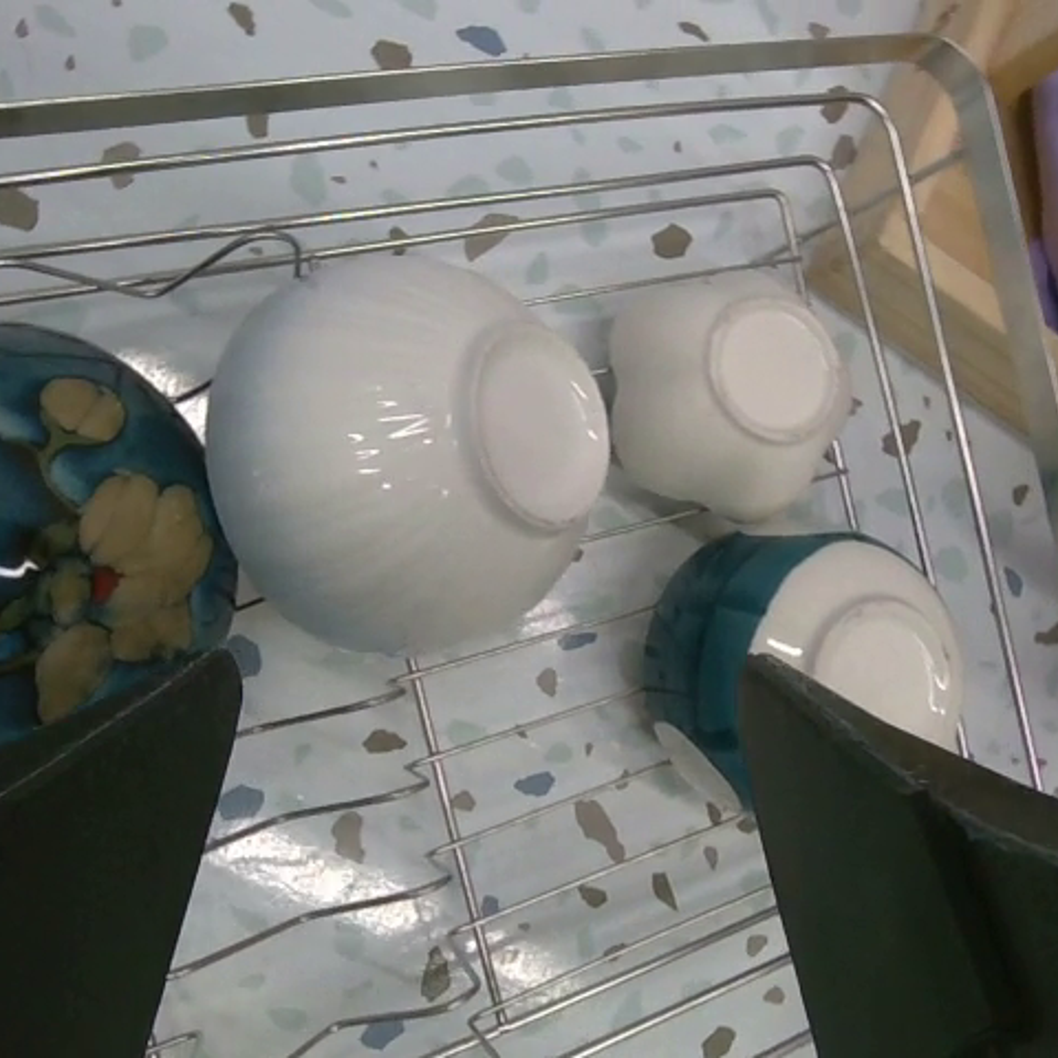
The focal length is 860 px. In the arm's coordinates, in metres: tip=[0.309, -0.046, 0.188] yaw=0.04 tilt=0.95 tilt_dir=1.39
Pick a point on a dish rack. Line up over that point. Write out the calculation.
Dish rack: pixel (505, 992)
Spot straight below the gripper: (404, 651)
Offset right in the picture ≈ 0.057 m
Offset up in the picture ≈ -0.135 m
Picture right, in the arm's axes = (cos(yaw), sin(yaw)) = (cos(0.04), sin(0.04)) = (0.999, 0.040)
Picture up, in the arm's axes = (-sin(yaw), cos(yaw)) = (-0.040, 0.999)
Move = offset right · picture right + offset up · picture up = 0.057 · (0.999, 0.040) + (-0.135) · (-0.040, 0.999) = (0.062, -0.133) m
New position = tip + move = (0.309, -0.046) + (0.062, -0.133) = (0.371, -0.179) m
Distance to move = √(0.062² + (-0.133)²) = 0.147 m
Lined up to begin with (within 0.02 m)? 0.147 ≥ 0.02, so no
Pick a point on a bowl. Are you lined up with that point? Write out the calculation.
Bowl: pixel (408, 441)
Spot straight below the gripper: (404, 651)
Offset right in the picture ≈ -0.004 m
Offset up in the picture ≈ 0.050 m
Picture right, in the arm's axes = (cos(yaw), sin(yaw)) = (cos(0.04), sin(0.04)) = (0.999, 0.040)
Picture up, in the arm's axes = (-sin(yaw), cos(yaw)) = (-0.040, 0.999)
Move = offset right · picture right + offset up · picture up = -0.004 · (0.999, 0.040) + 0.050 · (-0.040, 0.999) = (-0.006, 0.050) m
New position = tip + move = (0.309, -0.046) + (-0.006, 0.050) = (0.303, 0.004) m
Distance to move = √((-0.006)² + 0.050²) = 0.050 m
Lined up (within 0.02 m)? 0.050 ≥ 0.02, so no
